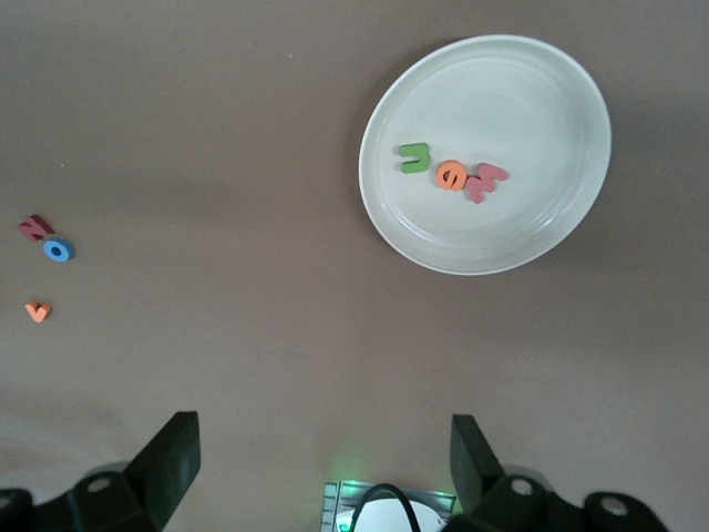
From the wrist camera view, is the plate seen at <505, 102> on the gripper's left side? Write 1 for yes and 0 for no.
0
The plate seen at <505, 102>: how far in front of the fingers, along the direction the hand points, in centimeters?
19.1
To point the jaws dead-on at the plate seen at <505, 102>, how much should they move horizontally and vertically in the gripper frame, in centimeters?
right: 12.9, up: 16.9
